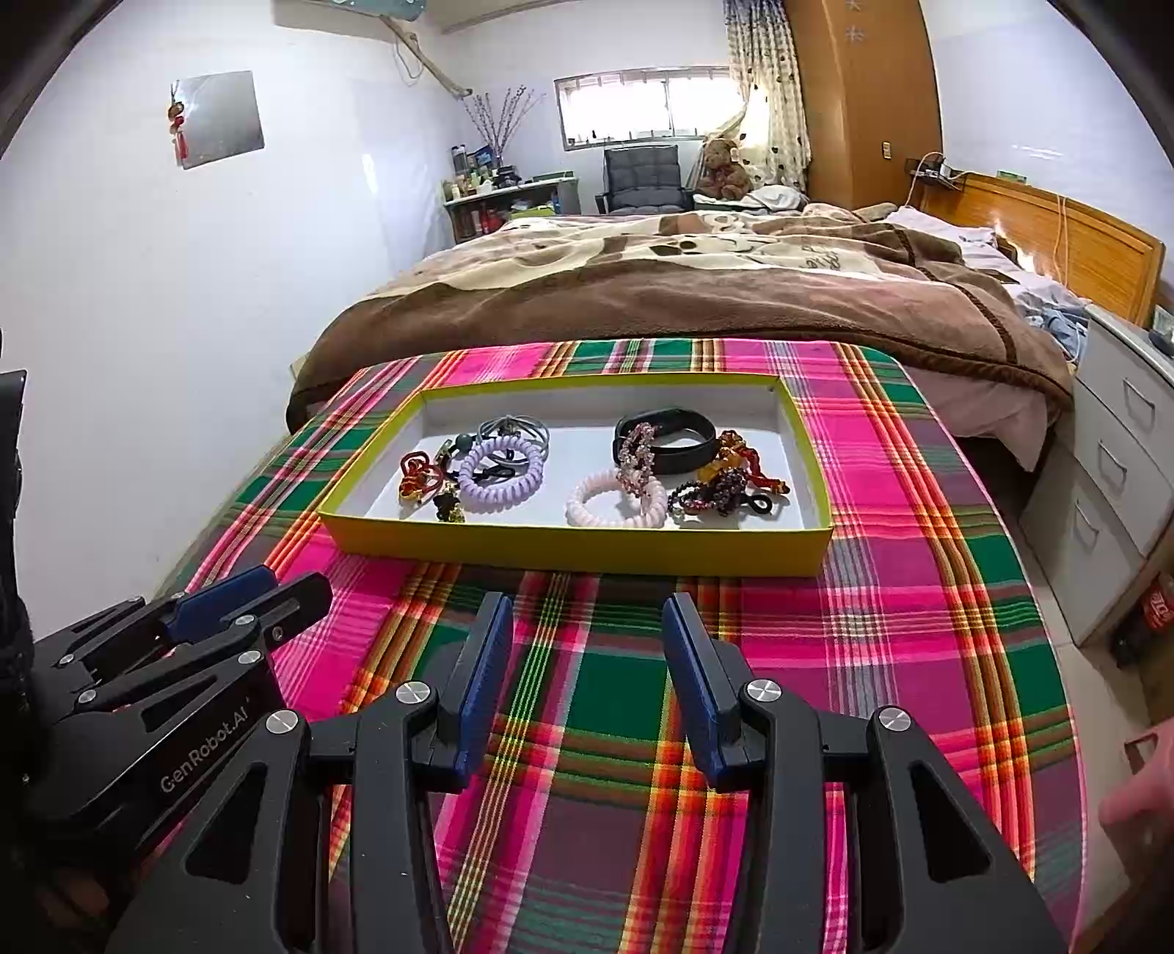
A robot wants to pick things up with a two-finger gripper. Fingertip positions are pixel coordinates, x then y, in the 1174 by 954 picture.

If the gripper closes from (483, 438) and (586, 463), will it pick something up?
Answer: No

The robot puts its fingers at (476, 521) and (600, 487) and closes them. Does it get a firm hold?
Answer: No

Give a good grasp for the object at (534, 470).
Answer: [[447, 495], [559, 459]]

